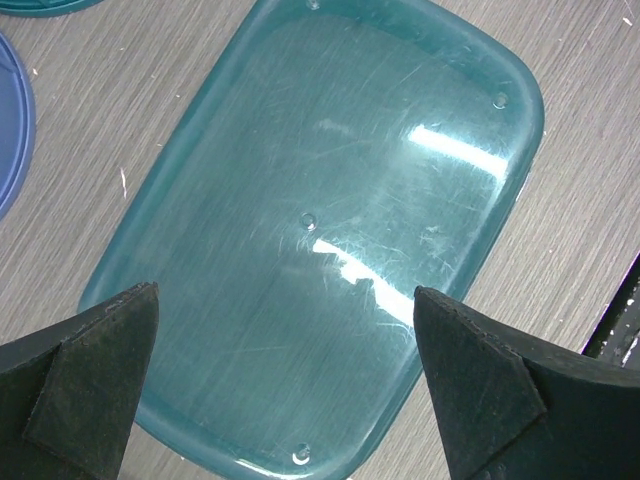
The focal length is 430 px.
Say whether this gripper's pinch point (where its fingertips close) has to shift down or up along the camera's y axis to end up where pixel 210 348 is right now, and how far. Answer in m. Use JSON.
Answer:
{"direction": "down", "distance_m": 0.045}

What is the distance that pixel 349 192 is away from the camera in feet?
0.84

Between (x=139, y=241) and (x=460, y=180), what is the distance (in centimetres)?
19.5

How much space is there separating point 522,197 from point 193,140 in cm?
25.1

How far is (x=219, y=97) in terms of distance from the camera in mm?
260

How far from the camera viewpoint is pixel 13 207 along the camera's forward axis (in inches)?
13.17

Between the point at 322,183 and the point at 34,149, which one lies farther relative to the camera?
the point at 34,149

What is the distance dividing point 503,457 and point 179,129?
0.24 metres

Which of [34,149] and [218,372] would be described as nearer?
[218,372]

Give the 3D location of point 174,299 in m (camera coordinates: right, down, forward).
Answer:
(-0.087, 0.036, 0.253)

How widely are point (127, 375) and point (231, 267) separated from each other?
0.14 meters

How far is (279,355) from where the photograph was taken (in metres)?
0.25

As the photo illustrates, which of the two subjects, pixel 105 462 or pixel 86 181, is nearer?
pixel 105 462

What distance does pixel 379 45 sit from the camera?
263 millimetres

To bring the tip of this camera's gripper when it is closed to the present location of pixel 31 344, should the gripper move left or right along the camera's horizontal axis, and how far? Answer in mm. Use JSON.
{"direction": "left", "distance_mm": 50}

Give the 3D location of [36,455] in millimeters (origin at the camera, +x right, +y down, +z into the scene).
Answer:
(-52, 40, 75)

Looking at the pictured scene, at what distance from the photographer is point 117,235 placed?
0.26 m

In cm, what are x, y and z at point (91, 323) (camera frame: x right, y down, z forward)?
(-5.6, 2.0, 10.1)

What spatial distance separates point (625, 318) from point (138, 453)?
0.39 m

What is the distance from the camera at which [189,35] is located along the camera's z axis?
0.35 metres

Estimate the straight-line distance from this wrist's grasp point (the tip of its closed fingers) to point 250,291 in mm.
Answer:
106

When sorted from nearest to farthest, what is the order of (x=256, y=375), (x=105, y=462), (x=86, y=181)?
(x=105, y=462) → (x=256, y=375) → (x=86, y=181)

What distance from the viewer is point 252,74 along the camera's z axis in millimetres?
260

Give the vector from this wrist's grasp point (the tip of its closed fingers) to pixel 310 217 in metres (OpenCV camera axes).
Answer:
(0.006, -0.032, 0.105)

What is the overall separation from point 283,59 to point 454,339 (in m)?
0.21

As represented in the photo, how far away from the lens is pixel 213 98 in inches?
10.24

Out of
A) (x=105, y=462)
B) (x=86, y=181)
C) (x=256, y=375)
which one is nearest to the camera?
(x=105, y=462)
